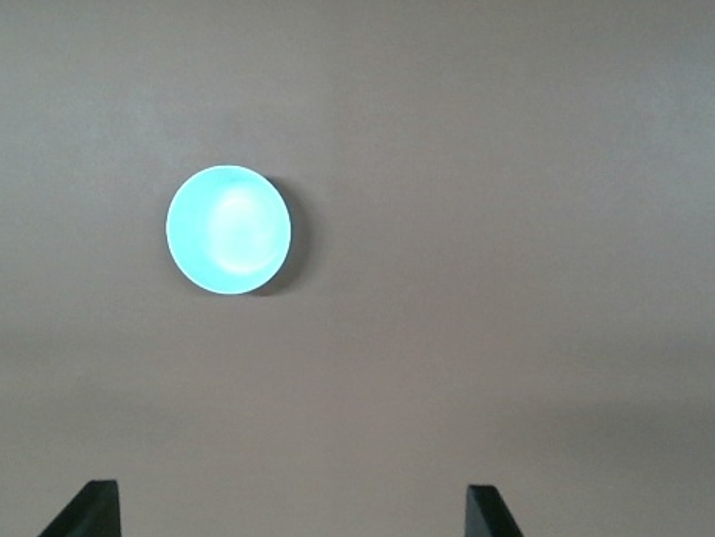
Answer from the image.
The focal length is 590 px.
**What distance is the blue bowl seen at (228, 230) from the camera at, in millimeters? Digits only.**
588

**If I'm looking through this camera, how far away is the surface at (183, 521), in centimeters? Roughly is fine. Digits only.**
63

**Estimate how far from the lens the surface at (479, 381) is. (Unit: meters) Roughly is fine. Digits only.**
0.58

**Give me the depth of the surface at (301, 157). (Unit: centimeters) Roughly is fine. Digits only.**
58

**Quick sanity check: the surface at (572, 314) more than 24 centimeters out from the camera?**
yes

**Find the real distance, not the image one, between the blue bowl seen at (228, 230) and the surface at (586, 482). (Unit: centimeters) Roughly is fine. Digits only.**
44

